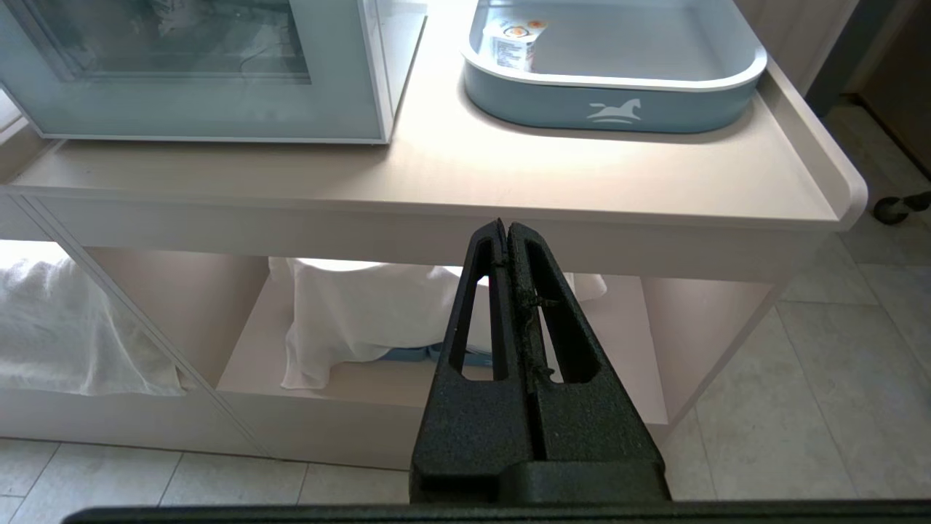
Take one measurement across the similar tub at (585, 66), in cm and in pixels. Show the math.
Physical size ≈ 32.2 cm
Edge pixels: (465, 66), (765, 66)
Size in pixels = 765 - 465 = 300 px
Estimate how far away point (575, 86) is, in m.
0.493
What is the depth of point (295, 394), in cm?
87.0
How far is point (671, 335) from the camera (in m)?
0.825
